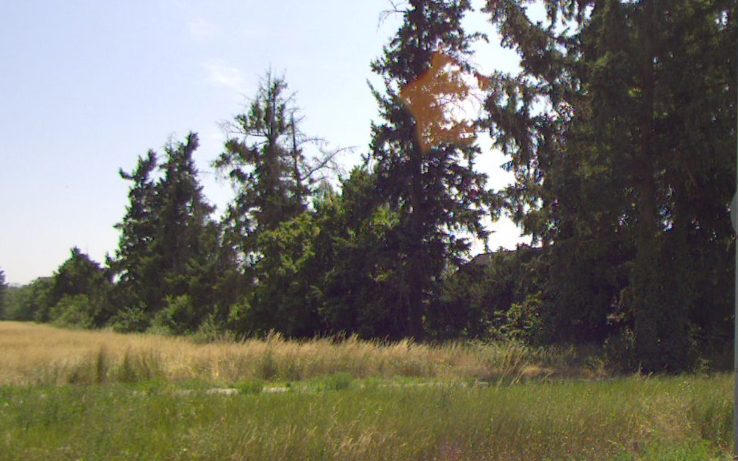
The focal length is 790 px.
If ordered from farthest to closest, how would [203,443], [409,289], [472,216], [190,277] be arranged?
1. [190,277]
2. [472,216]
3. [409,289]
4. [203,443]

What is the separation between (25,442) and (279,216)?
4615 centimetres

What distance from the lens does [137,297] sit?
8051 cm

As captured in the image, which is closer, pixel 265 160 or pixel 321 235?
pixel 321 235

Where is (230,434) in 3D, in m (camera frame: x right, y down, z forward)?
(-1.24, 1.76, 7.11)

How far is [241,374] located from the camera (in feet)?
65.7

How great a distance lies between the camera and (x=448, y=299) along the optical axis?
40.0m

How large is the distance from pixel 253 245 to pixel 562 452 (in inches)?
1743

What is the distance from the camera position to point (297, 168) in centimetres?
5737

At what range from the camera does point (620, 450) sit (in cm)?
744

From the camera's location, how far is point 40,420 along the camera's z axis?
874cm

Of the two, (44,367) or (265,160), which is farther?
(265,160)

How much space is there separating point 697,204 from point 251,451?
894 inches

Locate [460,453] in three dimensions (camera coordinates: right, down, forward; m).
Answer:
(0.85, 2.00, 7.19)

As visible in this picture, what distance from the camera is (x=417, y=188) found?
129 feet

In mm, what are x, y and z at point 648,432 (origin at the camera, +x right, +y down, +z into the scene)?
(3207, 2225, 8620)

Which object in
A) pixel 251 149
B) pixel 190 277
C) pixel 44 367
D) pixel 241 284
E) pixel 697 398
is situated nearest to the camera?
pixel 697 398

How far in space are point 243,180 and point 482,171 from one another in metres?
15.8

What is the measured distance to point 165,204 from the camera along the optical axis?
253 feet

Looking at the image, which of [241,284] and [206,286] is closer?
[241,284]

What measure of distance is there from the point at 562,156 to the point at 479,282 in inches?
617

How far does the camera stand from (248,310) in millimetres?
42270

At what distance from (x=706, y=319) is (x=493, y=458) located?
89.9 ft
